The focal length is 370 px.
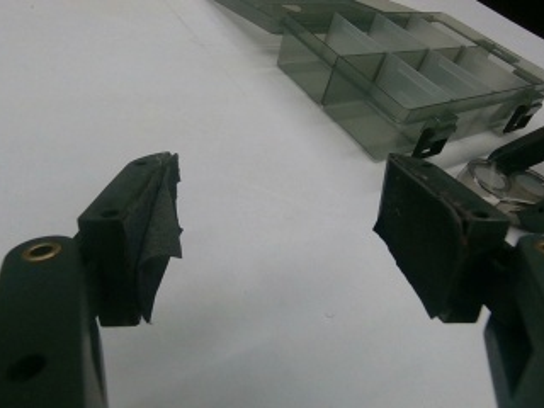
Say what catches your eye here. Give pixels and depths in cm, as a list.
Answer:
- box (410, 77): 25.4 cm

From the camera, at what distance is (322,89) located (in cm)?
26.5

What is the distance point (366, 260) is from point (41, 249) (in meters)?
0.149

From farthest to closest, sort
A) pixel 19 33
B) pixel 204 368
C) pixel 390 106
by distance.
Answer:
pixel 19 33
pixel 390 106
pixel 204 368

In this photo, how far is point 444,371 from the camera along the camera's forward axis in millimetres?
156

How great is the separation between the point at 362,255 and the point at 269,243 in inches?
1.92

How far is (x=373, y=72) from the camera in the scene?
26.9cm

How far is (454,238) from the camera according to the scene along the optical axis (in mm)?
79

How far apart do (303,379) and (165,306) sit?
0.197 feet

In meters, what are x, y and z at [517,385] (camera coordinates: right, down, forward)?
(0.044, 0.032, 0.066)

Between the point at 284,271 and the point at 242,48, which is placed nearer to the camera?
the point at 284,271

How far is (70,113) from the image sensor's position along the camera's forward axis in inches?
8.18

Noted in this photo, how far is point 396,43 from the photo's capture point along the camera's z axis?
12.14 inches

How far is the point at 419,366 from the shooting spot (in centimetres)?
15.5

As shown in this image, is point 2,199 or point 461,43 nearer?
point 2,199

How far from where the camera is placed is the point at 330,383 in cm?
14.1

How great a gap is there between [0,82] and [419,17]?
1.113 feet

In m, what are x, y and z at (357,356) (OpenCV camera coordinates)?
(0.035, 0.062, 0.152)
